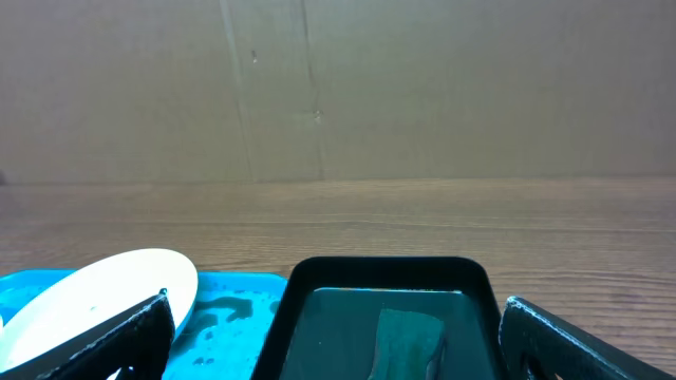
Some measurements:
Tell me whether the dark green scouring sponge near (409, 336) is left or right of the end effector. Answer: right
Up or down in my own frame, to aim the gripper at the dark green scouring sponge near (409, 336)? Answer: down
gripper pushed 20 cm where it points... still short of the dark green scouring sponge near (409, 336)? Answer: no
